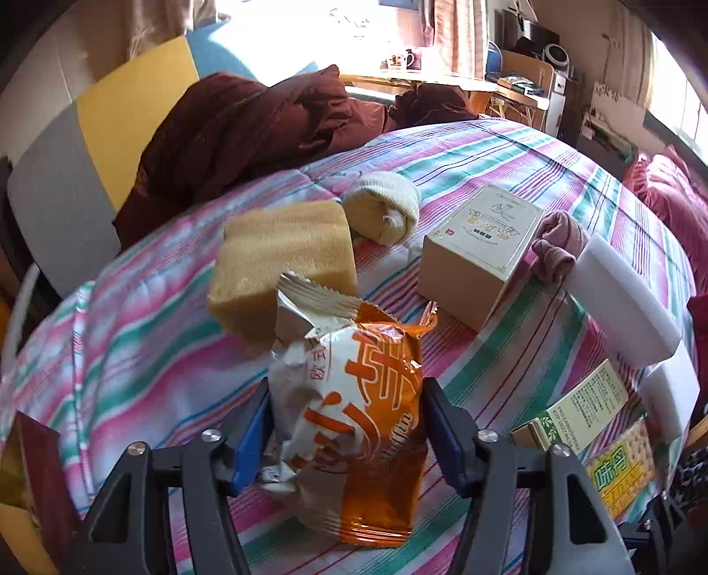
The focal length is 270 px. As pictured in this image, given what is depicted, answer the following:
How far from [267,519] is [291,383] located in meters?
0.08

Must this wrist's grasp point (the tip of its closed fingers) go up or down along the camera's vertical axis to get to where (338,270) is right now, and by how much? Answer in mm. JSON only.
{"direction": "up", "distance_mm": 54}

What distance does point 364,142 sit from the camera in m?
0.32

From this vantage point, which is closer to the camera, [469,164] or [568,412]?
[568,412]

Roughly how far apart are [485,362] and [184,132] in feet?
1.29

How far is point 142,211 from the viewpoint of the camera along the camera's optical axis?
27.4 cm

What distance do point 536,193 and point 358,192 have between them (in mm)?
232

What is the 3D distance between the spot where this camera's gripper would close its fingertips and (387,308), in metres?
0.06

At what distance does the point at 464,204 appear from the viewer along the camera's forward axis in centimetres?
15.6

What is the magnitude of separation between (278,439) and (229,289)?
71 mm

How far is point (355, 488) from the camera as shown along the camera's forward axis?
91mm

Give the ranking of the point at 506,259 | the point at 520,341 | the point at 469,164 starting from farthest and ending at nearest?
1. the point at 469,164
2. the point at 520,341
3. the point at 506,259

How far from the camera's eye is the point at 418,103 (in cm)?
38.9

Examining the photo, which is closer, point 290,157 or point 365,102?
point 290,157

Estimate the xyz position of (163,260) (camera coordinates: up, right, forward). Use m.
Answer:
(0.048, -0.182, 0.221)

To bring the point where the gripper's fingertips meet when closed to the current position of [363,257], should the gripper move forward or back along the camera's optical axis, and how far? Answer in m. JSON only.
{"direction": "forward", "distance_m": 0.069}

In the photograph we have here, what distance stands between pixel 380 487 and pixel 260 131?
0.991ft

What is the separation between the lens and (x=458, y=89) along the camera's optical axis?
14.38 inches

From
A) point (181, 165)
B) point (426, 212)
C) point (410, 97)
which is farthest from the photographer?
point (410, 97)

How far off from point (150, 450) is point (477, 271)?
16.0 centimetres

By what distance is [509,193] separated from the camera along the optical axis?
163 millimetres

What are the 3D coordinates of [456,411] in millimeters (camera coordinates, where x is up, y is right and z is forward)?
(-36, 38, 85)

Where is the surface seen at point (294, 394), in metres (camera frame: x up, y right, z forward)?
(-0.030, -0.019, 0.091)

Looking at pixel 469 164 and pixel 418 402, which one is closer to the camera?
pixel 418 402

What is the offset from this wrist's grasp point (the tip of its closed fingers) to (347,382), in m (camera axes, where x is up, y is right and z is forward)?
(0.011, 0.000, -0.044)

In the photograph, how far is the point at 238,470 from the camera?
64 mm

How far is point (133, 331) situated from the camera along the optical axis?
17.3 cm
